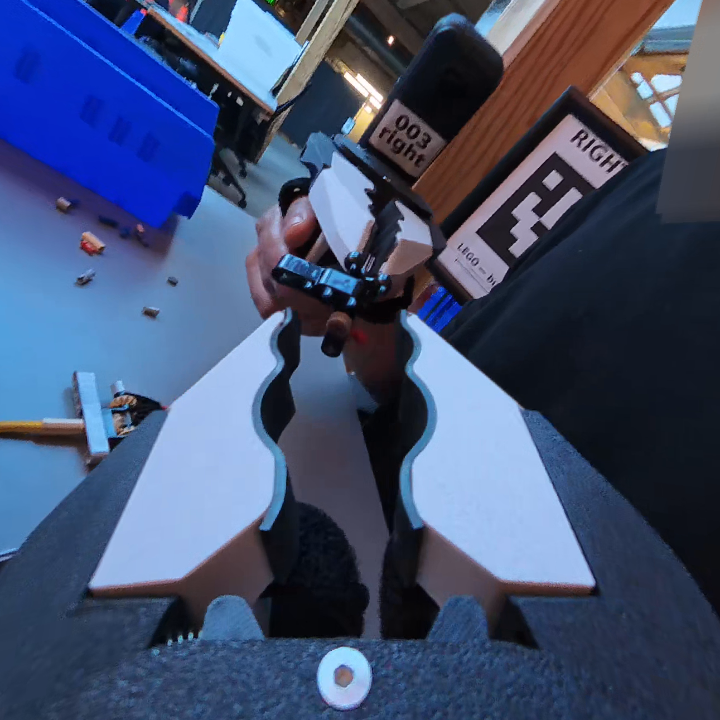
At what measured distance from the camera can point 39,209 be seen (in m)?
0.324

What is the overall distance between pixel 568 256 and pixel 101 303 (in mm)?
336

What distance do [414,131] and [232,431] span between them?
0.796ft

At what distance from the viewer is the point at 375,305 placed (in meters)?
0.225

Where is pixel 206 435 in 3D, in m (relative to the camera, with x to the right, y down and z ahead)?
(-0.030, 0.015, 0.087)

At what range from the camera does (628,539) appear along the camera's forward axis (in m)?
0.070

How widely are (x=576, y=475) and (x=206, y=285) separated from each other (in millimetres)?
387

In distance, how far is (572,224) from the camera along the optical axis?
1.358 ft

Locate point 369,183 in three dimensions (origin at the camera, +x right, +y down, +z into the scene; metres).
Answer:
(0.004, -0.089, 0.227)

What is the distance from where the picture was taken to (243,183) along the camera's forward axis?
4.049 meters

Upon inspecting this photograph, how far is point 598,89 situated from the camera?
816 millimetres

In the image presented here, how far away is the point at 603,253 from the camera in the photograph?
321 mm

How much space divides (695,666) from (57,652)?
0.255ft

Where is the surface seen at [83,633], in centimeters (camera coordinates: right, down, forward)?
(-3.5, 3.5, 5.6)

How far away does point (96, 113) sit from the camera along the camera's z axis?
1.184ft

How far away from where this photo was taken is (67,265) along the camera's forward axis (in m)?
0.296
